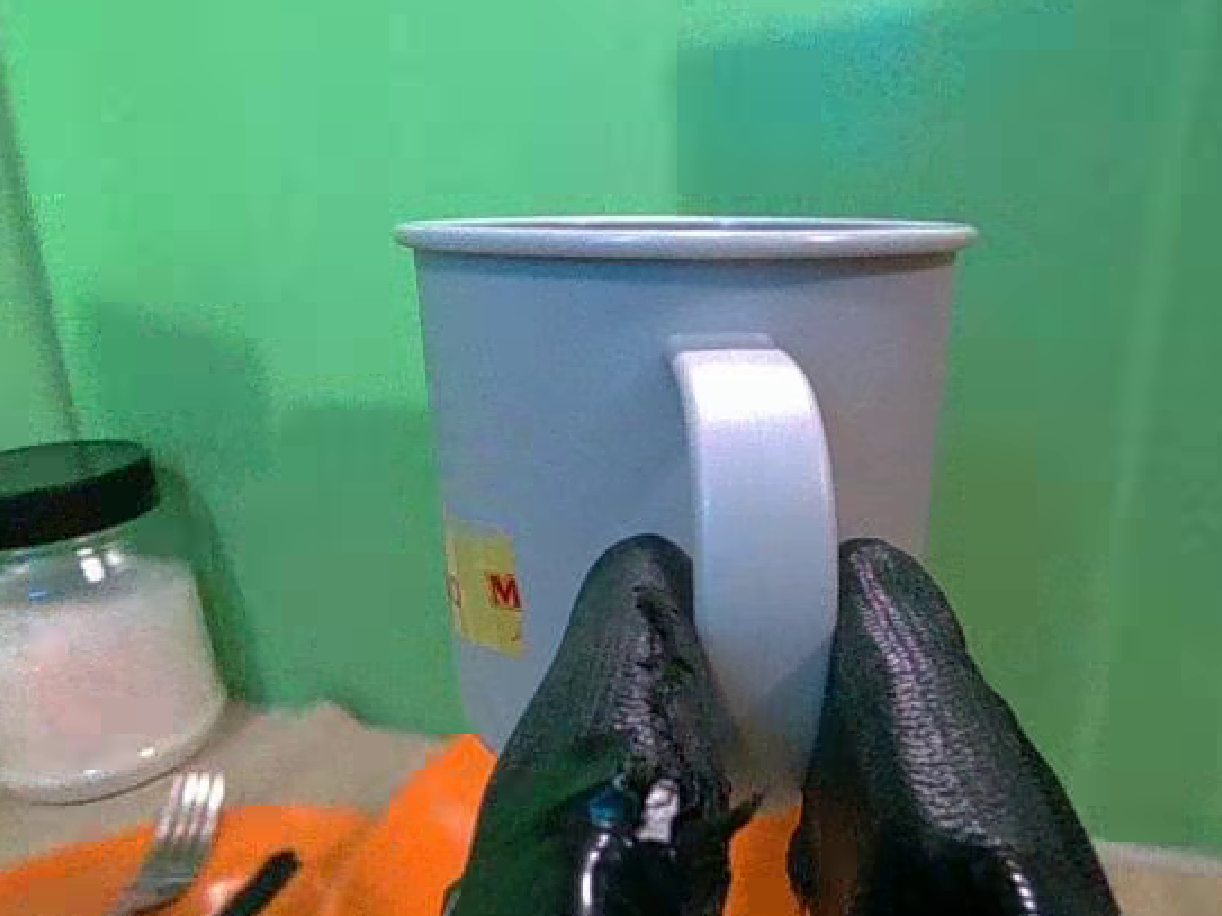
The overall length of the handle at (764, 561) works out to 4 centimeters.
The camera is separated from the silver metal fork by 37 centimeters.
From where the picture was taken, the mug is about 9 centimeters away.
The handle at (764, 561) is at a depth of 8 centimeters.
